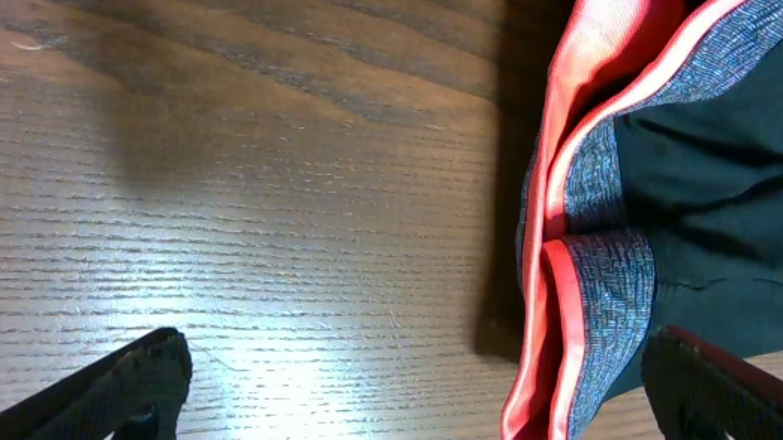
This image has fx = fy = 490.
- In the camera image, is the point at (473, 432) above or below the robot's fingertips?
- below
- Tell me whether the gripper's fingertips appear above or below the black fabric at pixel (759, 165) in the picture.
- below
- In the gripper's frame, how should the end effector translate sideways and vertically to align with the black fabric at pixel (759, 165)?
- right 17.1 centimeters and down 2.7 centimeters
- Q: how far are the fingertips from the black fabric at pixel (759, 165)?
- ~22.9 centimeters
